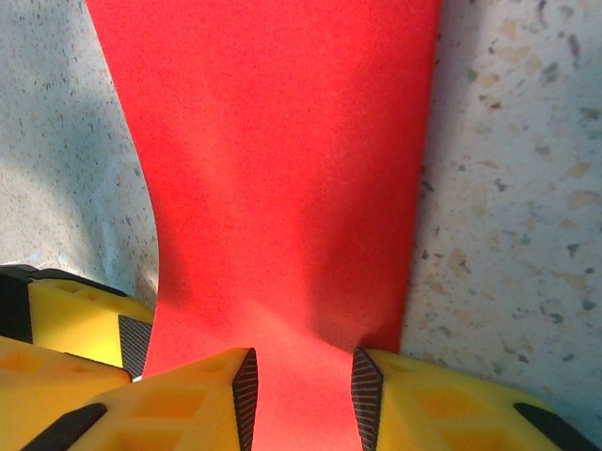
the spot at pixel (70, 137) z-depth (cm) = 18.3
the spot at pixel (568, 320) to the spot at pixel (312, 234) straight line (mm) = 53
